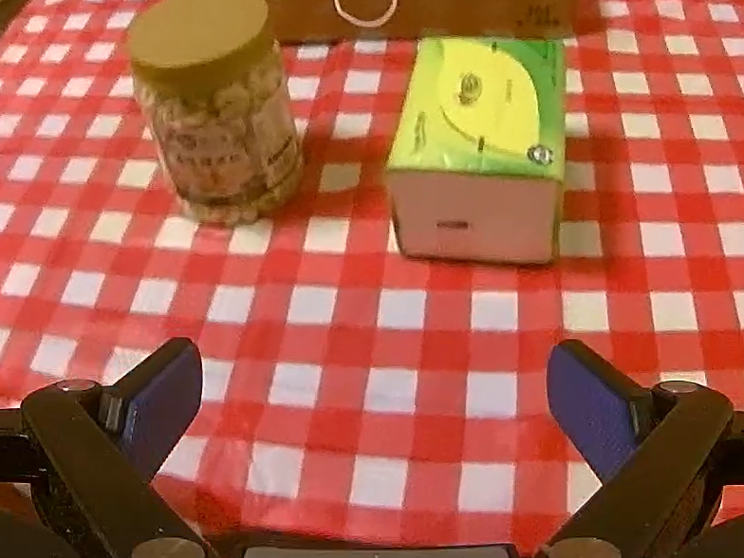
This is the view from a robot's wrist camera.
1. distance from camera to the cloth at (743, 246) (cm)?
41.2 cm
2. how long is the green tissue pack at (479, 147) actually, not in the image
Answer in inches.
5.6 in
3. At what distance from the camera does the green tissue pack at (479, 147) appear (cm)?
38.0 cm
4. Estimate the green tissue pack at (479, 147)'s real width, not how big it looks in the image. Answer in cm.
9.3 cm
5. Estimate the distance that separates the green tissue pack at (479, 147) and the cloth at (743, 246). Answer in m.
0.192 m
